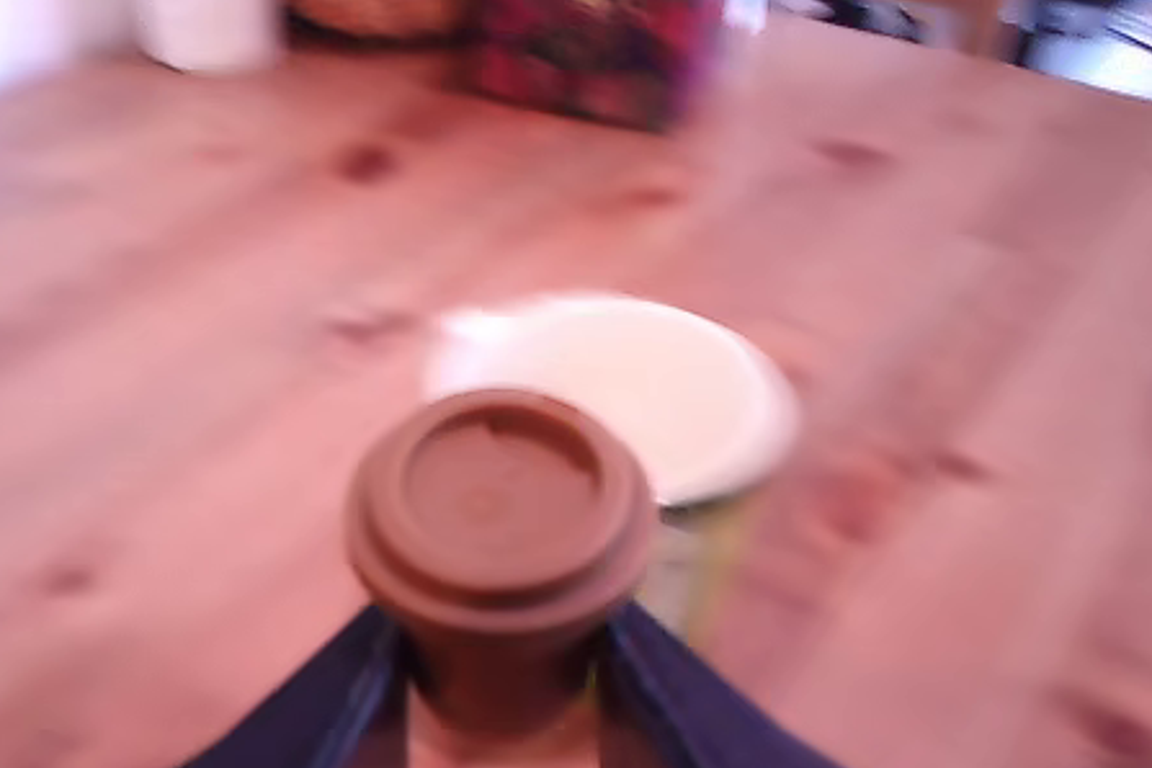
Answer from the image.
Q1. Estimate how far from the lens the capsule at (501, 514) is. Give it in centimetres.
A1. About 11.2 cm

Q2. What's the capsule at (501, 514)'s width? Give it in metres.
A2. About 0.028 m

